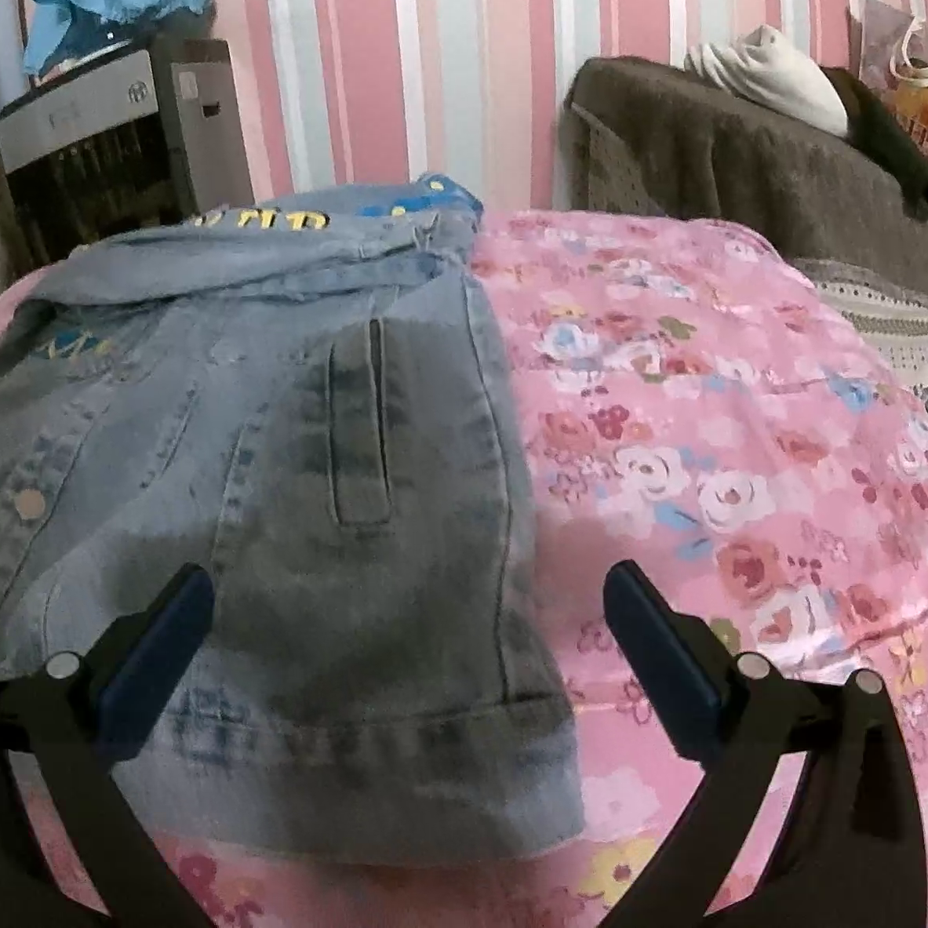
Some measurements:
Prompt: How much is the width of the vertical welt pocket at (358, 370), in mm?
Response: 21 millimetres

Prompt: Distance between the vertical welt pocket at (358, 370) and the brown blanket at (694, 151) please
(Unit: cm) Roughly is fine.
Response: 48 centimetres

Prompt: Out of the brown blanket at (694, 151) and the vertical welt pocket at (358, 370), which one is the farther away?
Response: The brown blanket

